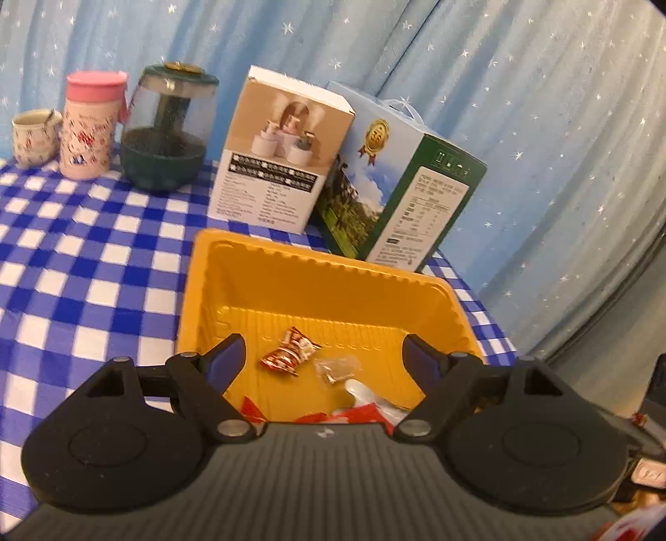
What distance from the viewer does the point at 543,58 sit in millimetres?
473

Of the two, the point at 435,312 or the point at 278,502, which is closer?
the point at 278,502

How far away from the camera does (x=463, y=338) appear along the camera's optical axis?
0.29 meters

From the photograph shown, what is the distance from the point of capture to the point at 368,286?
303 millimetres

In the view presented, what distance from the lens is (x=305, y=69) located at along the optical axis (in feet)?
1.61

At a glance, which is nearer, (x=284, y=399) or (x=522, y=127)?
(x=284, y=399)

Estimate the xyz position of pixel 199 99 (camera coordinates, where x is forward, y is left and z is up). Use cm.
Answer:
(33.4, 16.0, 21.0)

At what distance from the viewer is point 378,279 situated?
301 millimetres

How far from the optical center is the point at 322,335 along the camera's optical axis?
300 millimetres

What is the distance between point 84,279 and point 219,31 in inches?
20.74

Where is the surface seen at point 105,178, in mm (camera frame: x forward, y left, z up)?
(339, 301, 117)

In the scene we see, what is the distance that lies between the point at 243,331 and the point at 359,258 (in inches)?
7.02

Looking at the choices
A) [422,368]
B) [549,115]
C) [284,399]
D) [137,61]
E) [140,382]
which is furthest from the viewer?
[549,115]

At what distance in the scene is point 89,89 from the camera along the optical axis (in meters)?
0.25

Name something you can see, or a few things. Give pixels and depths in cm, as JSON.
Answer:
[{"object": "yellow tray", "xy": [233, 266], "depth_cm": 25.5}, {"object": "red-and-white snack packet", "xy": [289, 353], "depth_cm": 25.1}]

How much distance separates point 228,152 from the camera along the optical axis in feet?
1.10

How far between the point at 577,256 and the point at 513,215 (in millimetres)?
325

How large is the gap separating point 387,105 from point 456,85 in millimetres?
237
